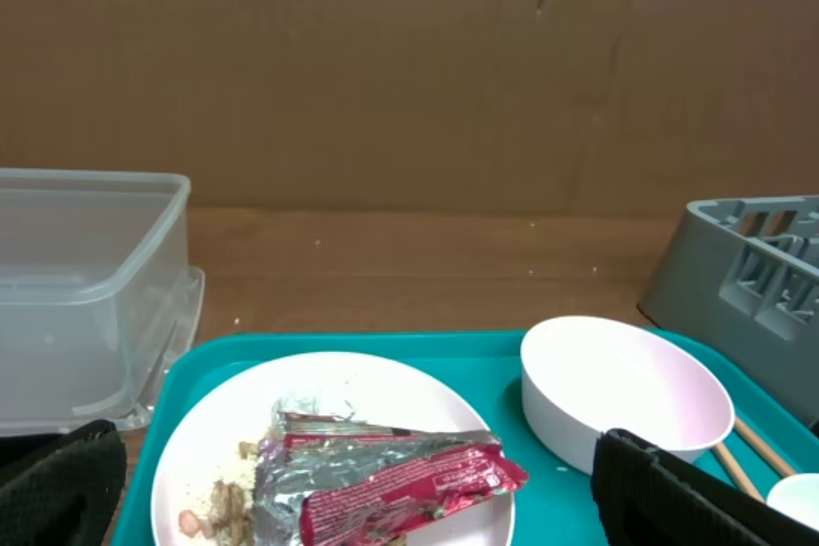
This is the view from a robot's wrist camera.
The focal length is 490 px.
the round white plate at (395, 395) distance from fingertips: 0.24 m.
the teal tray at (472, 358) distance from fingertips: 0.30 m.
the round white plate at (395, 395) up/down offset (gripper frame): Down by 0.14 m.
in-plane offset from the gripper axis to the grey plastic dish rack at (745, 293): Right by 0.28 m, then down by 0.10 m.
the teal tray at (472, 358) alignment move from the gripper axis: Right by 0.08 m, then down by 0.15 m.
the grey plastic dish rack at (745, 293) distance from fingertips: 0.39 m.
